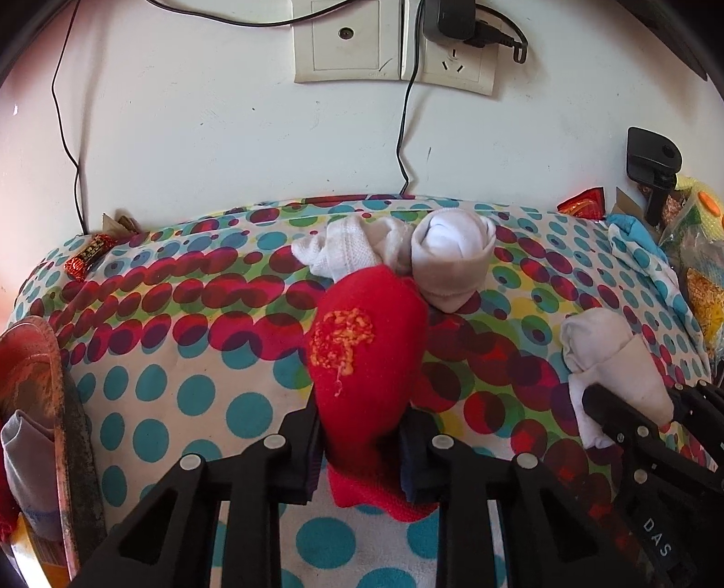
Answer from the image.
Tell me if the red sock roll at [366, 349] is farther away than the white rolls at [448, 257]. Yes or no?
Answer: no
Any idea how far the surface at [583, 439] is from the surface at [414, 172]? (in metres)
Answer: Approximately 0.253 metres.
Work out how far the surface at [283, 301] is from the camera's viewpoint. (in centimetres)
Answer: Depth: 16.9 centimetres.
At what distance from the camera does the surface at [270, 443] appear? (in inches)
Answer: That's 2.8 inches.
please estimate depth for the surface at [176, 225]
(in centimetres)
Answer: Estimated at 23.7 centimetres.
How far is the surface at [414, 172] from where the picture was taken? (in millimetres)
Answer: It's about 248 millimetres away.
